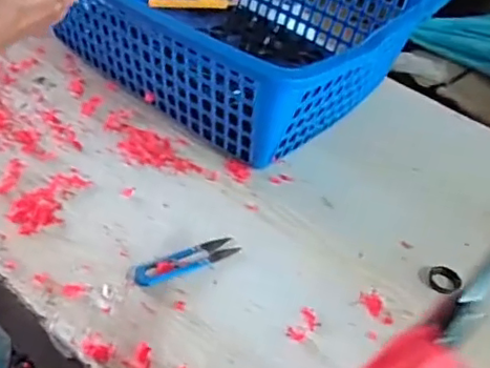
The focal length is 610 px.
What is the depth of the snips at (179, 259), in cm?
62.3
